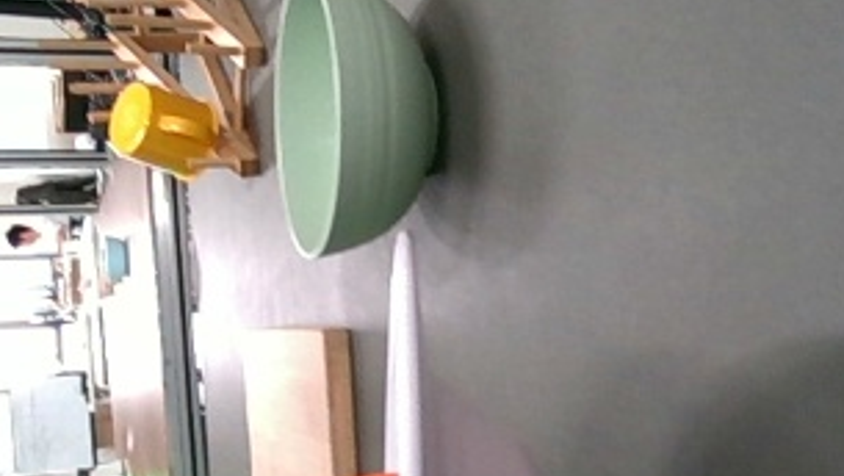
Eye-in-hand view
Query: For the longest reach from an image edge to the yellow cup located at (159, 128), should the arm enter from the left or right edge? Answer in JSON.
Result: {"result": "right"}
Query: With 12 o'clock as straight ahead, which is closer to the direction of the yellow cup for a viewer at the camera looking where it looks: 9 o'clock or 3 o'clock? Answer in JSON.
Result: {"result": "9 o'clock"}
